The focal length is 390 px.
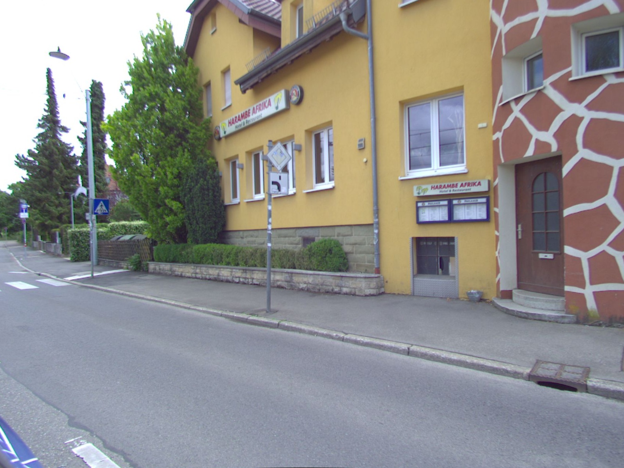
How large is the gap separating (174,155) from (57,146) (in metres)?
27.9

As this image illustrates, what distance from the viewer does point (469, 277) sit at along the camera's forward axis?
7418mm

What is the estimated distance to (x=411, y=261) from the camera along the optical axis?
8.11 metres

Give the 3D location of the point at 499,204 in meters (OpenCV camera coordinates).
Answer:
(3.35, -0.50, 7.00)

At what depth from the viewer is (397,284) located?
8321 mm

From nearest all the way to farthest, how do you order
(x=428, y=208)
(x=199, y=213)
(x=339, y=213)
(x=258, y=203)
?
(x=428, y=208)
(x=339, y=213)
(x=258, y=203)
(x=199, y=213)

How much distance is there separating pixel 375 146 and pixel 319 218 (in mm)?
2379

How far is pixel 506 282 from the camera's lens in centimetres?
696

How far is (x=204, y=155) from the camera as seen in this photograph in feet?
46.8

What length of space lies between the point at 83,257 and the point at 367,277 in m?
21.5

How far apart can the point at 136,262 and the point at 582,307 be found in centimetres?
1498

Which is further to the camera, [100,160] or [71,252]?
[100,160]

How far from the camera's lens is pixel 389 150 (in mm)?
8345

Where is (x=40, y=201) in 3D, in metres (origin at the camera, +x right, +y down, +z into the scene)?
(-23.43, -2.77, 33.27)

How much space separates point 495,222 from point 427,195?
136cm

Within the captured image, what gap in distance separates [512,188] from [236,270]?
744 cm

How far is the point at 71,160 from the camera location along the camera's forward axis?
3454 centimetres

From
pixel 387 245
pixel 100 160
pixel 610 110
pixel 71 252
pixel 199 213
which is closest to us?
pixel 610 110

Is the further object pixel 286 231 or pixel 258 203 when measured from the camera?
pixel 258 203

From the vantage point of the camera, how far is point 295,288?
31.6ft

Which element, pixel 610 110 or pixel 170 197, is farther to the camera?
pixel 170 197

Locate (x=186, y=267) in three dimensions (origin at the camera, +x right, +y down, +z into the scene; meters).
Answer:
(-4.29, 1.10, 13.19)

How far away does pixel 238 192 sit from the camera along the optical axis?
13768mm
